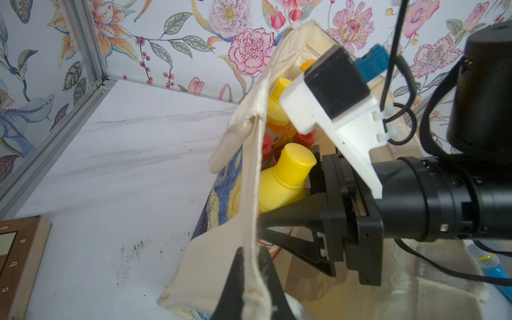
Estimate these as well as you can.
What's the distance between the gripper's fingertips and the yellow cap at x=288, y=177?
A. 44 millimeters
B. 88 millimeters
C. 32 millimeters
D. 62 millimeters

D

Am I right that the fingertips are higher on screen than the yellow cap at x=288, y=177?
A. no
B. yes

A

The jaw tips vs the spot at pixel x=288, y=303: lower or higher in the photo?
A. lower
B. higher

B

